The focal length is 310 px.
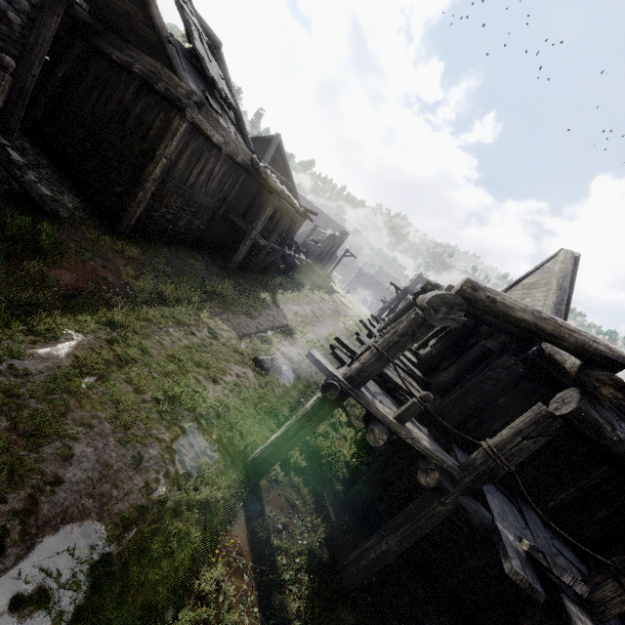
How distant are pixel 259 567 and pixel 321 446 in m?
3.30

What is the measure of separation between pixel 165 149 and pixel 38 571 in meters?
11.4

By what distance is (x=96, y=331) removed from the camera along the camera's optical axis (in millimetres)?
6391

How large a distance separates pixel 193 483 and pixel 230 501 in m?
0.78

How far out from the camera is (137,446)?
4840 mm

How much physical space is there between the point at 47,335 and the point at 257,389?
458cm

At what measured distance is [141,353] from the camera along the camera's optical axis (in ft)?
22.1

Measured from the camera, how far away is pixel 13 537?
313cm

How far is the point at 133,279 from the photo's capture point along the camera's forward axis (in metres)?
8.94

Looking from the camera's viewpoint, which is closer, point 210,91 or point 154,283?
point 154,283

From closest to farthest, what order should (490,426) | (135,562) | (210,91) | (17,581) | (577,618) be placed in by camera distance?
(17,581) < (135,562) < (577,618) < (490,426) < (210,91)

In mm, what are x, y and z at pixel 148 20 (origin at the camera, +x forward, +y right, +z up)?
(10680, -5590, 9996)

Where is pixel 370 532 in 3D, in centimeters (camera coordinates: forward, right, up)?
(714, 133, -503)

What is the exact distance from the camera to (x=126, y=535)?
3809 mm

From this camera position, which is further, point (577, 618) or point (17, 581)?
point (577, 618)

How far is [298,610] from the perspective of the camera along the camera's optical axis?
15.5ft

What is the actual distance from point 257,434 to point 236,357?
9.07 feet

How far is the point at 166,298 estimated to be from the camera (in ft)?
31.8

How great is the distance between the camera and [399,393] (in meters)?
7.32

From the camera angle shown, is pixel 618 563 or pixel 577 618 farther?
pixel 618 563

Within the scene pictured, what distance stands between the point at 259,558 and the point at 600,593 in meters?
4.96

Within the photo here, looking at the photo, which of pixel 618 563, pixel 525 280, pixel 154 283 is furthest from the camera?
pixel 525 280

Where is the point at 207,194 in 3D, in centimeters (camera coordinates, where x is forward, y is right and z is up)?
(1427, -479, 537)
